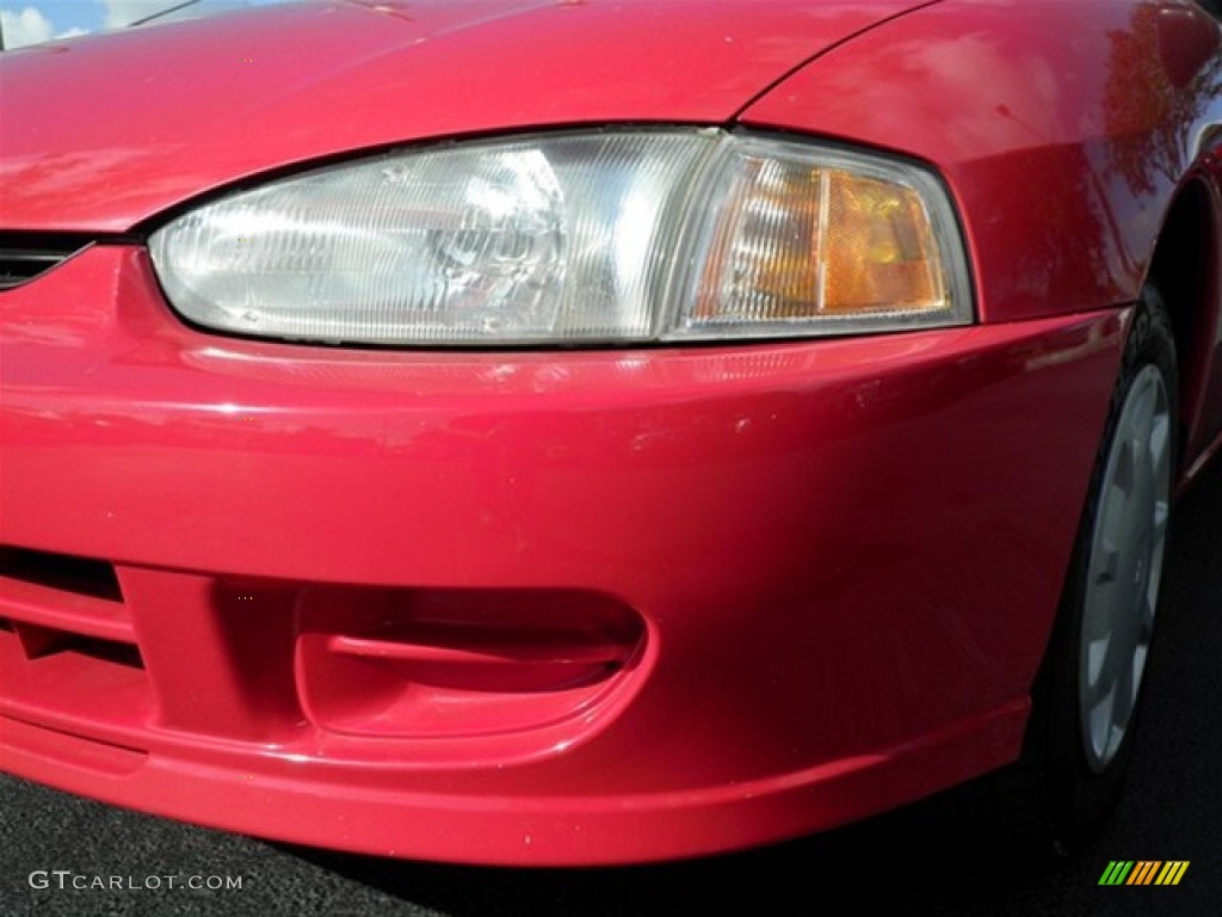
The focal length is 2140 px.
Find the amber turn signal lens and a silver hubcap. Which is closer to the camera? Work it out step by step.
Amber turn signal lens: pixel (826, 247), depth ≈ 156.6 cm
Silver hubcap: pixel (1125, 567), depth ≈ 192.8 cm
Compare the depths: 156.6 < 192.8
Closer to the camera: amber turn signal lens
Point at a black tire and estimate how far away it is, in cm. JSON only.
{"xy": [1056, 722], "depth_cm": 178.6}
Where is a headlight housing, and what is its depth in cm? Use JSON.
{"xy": [576, 246], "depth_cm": 157.5}
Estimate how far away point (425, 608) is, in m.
1.57
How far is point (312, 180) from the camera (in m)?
1.61
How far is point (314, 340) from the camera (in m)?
1.58
